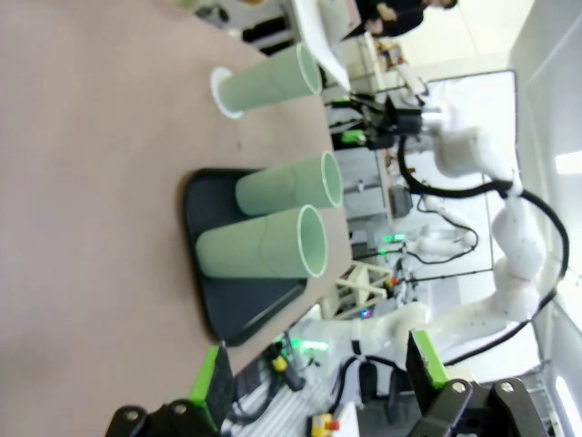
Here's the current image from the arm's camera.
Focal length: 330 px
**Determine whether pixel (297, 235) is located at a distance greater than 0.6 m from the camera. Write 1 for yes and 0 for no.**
0

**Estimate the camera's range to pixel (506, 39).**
Approx. 3.08 m.

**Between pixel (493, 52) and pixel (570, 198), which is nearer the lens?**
Pixel (570, 198).

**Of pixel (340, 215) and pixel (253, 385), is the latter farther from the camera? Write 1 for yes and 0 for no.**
0

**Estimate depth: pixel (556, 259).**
Approx. 3.24 m.

